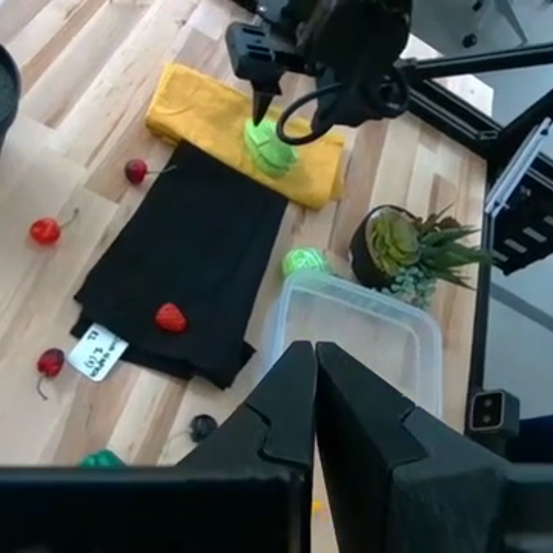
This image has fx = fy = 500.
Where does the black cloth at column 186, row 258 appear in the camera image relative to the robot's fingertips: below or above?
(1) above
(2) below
(1) above

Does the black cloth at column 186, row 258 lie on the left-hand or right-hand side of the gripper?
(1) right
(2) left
(2) left

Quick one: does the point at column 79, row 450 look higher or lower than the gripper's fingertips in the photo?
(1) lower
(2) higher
(1) lower

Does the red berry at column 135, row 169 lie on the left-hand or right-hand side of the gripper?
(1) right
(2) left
(2) left

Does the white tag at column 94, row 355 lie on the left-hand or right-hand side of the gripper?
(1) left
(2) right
(1) left

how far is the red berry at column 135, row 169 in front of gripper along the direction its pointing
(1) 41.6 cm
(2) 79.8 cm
(1) 41.6 cm

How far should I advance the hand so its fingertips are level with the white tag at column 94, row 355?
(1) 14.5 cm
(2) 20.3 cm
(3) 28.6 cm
(3) 28.6 cm

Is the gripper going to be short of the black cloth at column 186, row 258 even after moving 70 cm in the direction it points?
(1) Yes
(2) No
(2) No

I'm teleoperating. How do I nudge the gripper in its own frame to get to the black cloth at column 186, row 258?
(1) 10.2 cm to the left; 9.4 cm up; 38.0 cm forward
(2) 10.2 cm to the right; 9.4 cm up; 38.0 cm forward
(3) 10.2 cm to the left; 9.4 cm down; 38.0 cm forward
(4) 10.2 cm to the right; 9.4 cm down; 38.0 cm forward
(3) 10.2 cm to the left; 9.4 cm down; 38.0 cm forward

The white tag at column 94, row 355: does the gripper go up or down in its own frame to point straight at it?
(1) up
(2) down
(2) down

